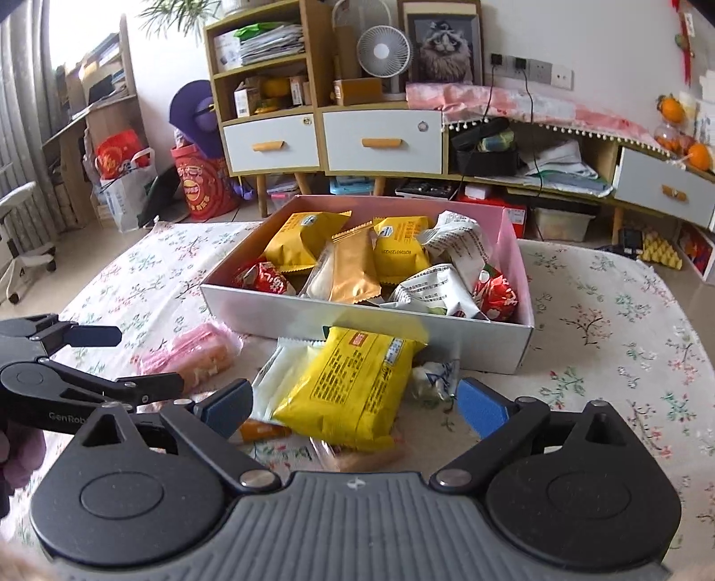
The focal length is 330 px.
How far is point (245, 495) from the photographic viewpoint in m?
0.051

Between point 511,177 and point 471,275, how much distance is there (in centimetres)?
76.8

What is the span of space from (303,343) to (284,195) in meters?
1.042

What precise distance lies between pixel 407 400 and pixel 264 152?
1072 millimetres

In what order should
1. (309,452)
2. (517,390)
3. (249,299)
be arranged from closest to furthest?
(309,452) → (517,390) → (249,299)

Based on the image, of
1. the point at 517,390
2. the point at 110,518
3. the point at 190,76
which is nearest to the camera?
the point at 110,518

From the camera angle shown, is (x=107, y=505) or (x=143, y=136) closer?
(x=107, y=505)

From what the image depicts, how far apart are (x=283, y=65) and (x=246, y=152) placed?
0.365m

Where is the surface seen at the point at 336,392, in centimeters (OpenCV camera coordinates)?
(-0.9, 4.4, 16.3)

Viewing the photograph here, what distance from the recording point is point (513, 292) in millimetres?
246

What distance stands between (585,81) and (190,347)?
135.9 cm

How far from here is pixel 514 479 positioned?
2.04 inches

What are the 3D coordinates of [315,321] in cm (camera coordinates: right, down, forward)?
(-2.7, 1.2, 23.3)

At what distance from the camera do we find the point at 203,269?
36.5 cm

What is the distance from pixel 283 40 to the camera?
2.467 feet

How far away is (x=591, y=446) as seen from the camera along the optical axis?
0.057 meters

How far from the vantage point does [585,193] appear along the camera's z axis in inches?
29.91

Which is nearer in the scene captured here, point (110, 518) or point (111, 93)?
point (110, 518)

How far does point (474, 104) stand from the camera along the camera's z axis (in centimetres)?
76.6

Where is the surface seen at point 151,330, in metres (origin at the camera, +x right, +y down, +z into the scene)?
(-0.204, 0.027, 0.289)

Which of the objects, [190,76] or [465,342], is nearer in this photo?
[465,342]

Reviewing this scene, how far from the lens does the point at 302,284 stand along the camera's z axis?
295 mm

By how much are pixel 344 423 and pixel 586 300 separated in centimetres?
26.3
